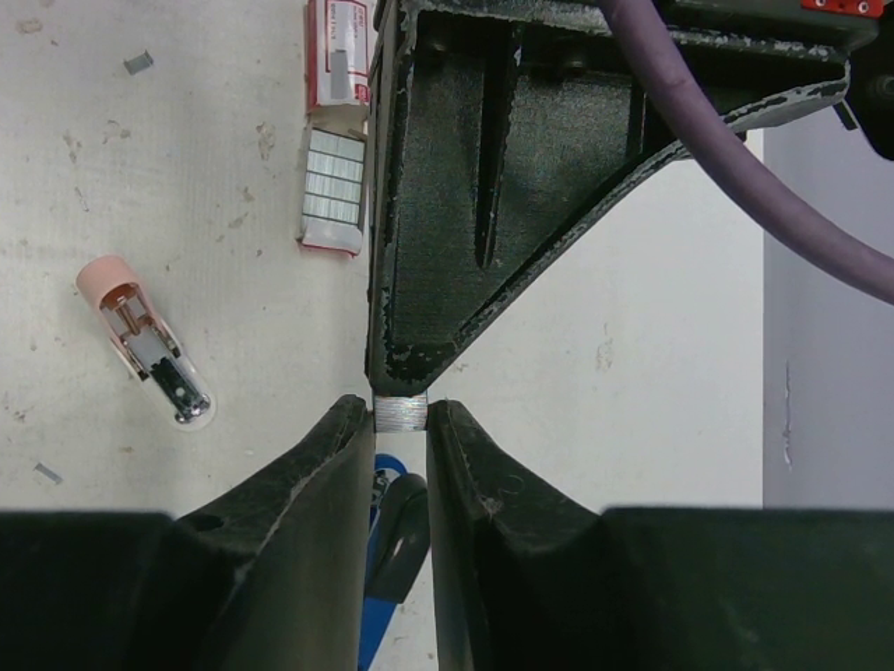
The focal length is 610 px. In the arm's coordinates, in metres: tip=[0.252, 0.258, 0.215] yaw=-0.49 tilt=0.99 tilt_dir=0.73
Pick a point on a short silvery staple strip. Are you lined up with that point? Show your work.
Short silvery staple strip: pixel (400, 411)
Spot straight below the gripper: (224, 377)
Gap right in the picture ≈ -0.005 m, after correcting for the viewing angle (in raw pixels, the point is right of the landing spot)
Gap up in the picture ≈ 0.001 m
Picture right, in the arm's axes = (cos(yaw), sin(yaw)) = (cos(-0.49), sin(-0.49)) = (0.882, -0.471)
Picture up, in the arm's axes = (-sin(yaw), cos(yaw)) = (0.471, 0.882)
Move = gap right * picture right + gap up * picture up = -0.005 * (0.882, -0.471) + 0.001 * (0.471, 0.882) = (-0.004, 0.003) m
New position = tip + move = (0.252, 0.258) + (-0.004, 0.003) = (0.248, 0.261) m
Length of the move = sqrt((-0.004)^2 + 0.003^2) = 0.005 m
Lined up (within 0.02 m)? 0.005 < 0.02, so yes
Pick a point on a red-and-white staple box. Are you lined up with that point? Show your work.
Red-and-white staple box: pixel (337, 55)
Spot straight below the gripper: (224, 377)
Gap right in the picture ≈ 0.056 m
Gap up in the picture ≈ 0.184 m
Picture right, in the arm's axes = (cos(yaw), sin(yaw)) = (cos(-0.49), sin(-0.49)) = (0.882, -0.471)
Picture up, in the arm's axes = (-sin(yaw), cos(yaw)) = (0.471, 0.882)
Move = gap right * picture right + gap up * picture up = 0.056 * (0.882, -0.471) + 0.184 * (0.471, 0.882) = (0.136, 0.136) m
New position = tip + move = (0.252, 0.258) + (0.136, 0.136) = (0.388, 0.394) m
Length of the move = sqrt(0.136^2 + 0.136^2) = 0.192 m
Lined up (within 0.02 m)? 0.192 >= 0.02, so no
